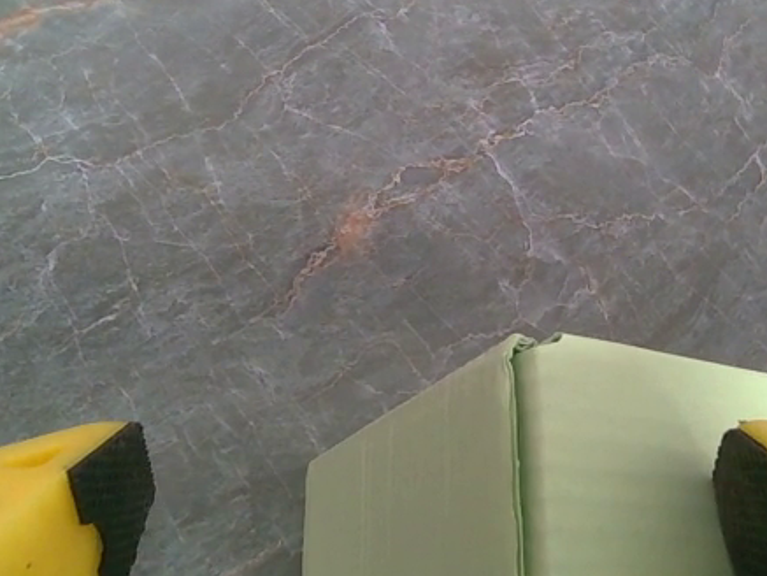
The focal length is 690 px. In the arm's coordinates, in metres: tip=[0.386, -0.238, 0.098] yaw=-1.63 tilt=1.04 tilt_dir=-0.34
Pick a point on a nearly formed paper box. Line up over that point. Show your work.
Nearly formed paper box: at (539, 489)
Going straight down, the gripper lands at: (276, 519)
Offset right in the picture ≈ 0.009 m
Offset up in the picture ≈ -0.005 m (as if seen from straight overhead; perspective puts the point's pixel above the landing spot)
Picture right, in the arm's axes = (cos(yaw), sin(yaw)) = (cos(-1.63), sin(-1.63)) = (-0.059, -0.998)
Picture up, in the arm's axes = (-sin(yaw), cos(yaw)) = (0.998, -0.059)
Move = offset right × picture right + offset up × picture up = 0.009 × (-0.059, -0.998) + (-0.005) × (0.998, -0.059) = (-0.006, -0.009) m
Target = tip + move = (0.386, -0.238) + (-0.006, -0.009) = (0.380, -0.247) m
Length of the move = √((-0.006)² + (-0.009)²) = 0.011 m
Lined up already (within 0.02 m)? 0.011 < 0.02, so yes
